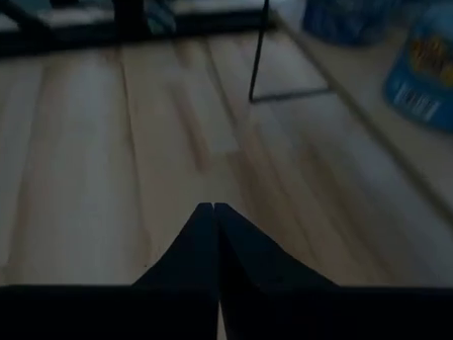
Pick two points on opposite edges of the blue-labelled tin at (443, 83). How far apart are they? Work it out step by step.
True span ~ 8.7 cm
Edge pixels: (443, 4), (443, 129)
Span in pixels = 129 - 4 = 125 px
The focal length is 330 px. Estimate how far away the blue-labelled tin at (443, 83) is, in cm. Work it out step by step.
Depth = focal length * true span / span in pixels = 330 * 8.7 / 125 = 23.0 cm
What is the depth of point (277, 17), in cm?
37.6
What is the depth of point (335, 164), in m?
0.412
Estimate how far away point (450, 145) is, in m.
0.228
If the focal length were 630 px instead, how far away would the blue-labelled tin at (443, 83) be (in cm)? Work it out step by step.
Depth = focal length * true span / span in pixels = 630 * 8.7 / 125 = 43.8 cm
